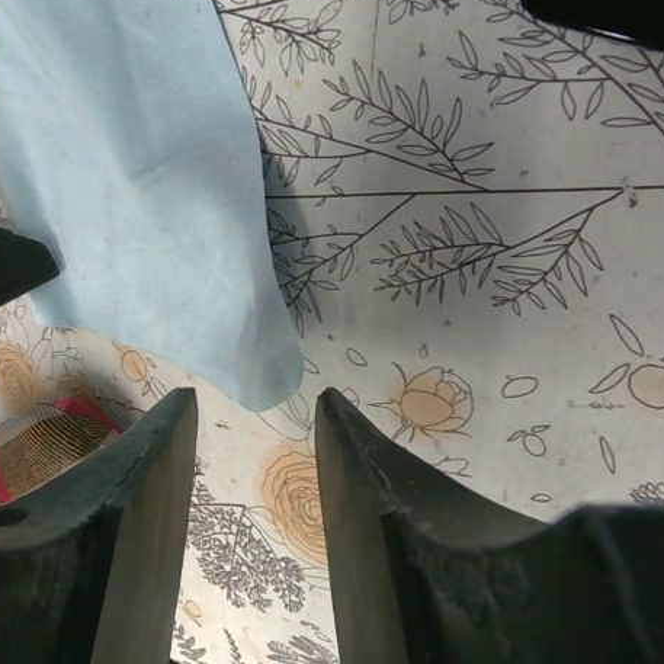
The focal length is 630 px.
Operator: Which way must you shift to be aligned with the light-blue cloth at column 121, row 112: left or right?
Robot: Left for the light-blue cloth at column 121, row 112.
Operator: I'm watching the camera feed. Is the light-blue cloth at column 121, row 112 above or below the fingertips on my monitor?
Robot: The light-blue cloth at column 121, row 112 appears above the fingertips in the photo.
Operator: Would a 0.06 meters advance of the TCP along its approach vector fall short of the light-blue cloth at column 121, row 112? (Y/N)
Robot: Y
